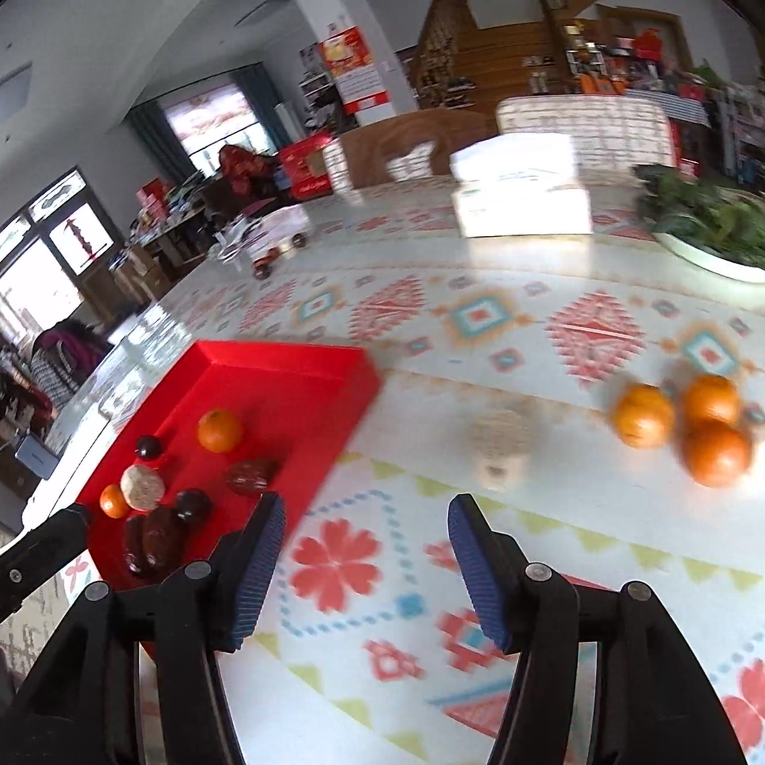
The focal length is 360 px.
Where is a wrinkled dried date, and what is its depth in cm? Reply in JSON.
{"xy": [251, 476], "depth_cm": 21.2}
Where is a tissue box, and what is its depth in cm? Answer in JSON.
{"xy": [506, 208], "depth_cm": 30.5}
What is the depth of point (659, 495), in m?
0.131
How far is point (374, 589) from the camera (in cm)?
16.4
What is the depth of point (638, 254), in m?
0.245
